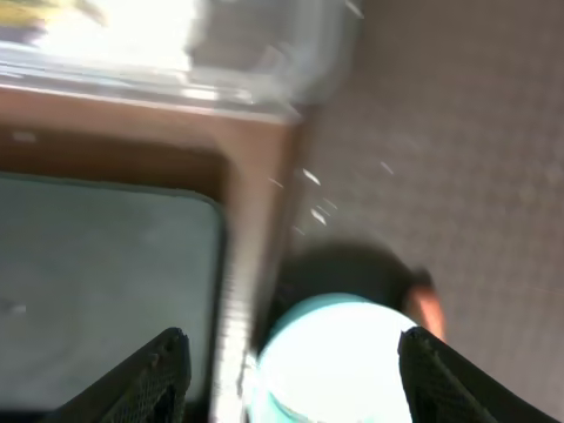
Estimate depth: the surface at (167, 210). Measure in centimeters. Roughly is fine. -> 25 centimeters
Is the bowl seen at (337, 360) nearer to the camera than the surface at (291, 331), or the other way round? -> the surface at (291, 331)
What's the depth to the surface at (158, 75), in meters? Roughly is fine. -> 0.22 meters
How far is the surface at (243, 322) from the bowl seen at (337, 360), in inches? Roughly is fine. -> 3 inches
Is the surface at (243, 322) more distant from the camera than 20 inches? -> no
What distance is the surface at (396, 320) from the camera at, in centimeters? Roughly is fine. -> 23 centimeters
